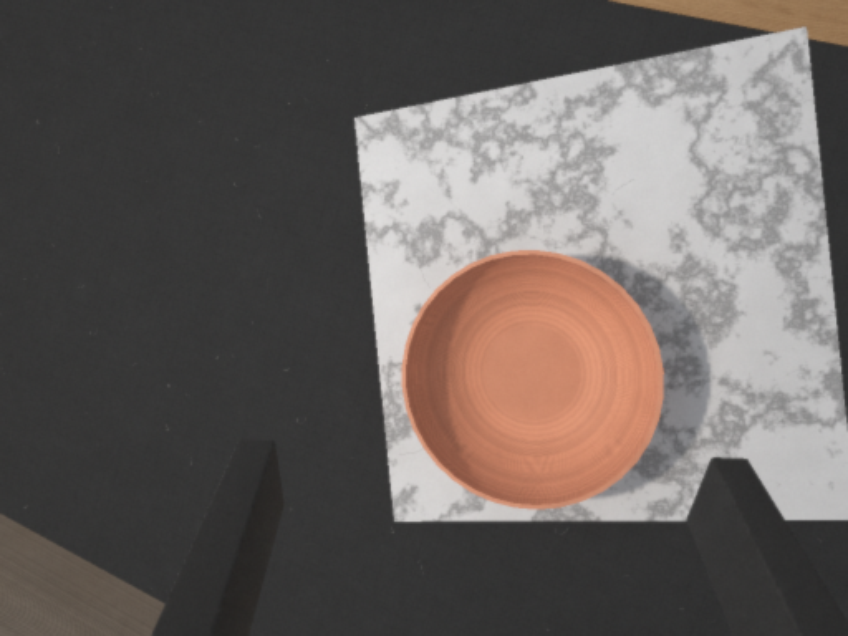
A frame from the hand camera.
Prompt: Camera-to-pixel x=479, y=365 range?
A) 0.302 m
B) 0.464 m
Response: B

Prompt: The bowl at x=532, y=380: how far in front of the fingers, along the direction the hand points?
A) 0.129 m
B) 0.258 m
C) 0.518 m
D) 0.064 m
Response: B

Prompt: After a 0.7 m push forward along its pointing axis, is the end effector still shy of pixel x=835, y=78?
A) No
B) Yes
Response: A

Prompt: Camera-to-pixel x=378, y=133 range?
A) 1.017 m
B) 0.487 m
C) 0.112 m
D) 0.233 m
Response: B

